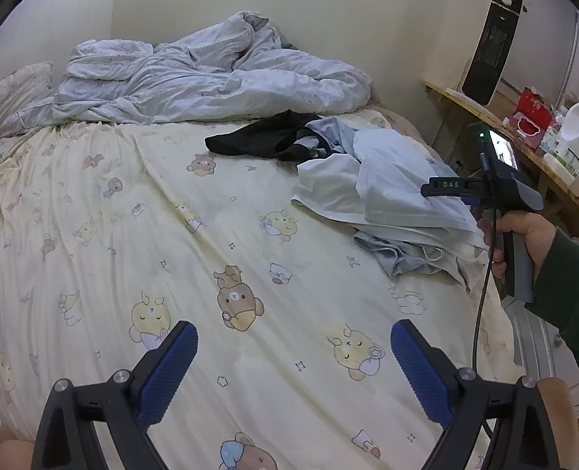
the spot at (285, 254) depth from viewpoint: 12in
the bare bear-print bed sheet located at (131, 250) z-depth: 11in
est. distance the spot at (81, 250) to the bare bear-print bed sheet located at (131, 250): 3in
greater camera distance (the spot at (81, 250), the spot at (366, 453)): the spot at (81, 250)
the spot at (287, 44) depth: 35in
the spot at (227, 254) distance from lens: 11in
